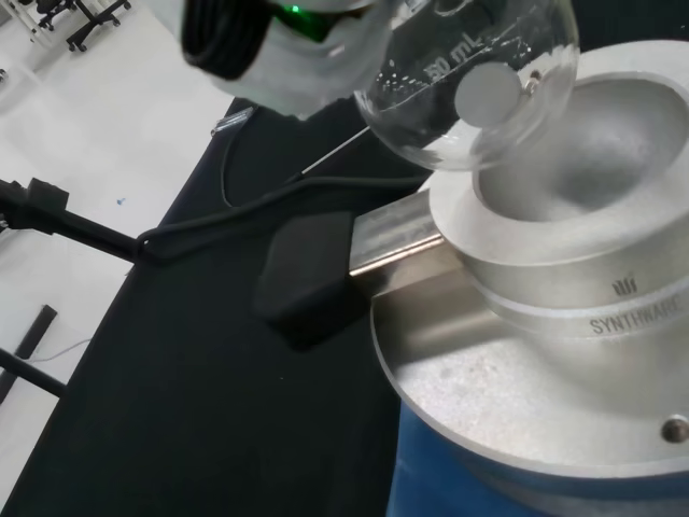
**What depth does the camera see the silver metal bowl block at <602, 195> at? Roughly is fine.**
Roughly 6 inches.

**83 inches — is the surface at <113, 221> closer than that to the camera? (Y/N)**
N.

**Camera-to-black block at <307, 276> range? Roughly is fine.**
Roughly 7 inches.

**What's the z-distance of the surface at <669, 304> from the camera? Roughly is fine.**
Roughly 6 inches.

**What is the distance between the camera and the surface at <430, 136>? Roughly is fine.**
Roughly 6 inches.

**I'd like to know how much farther the surface at <202, 106> is than the surface at <4, 321> from where the camera is. Roughly is fine.**
Roughly 25 inches.

**The surface at <546, 395> or the surface at <266, 438>, which one's closer?**
The surface at <546, 395>.

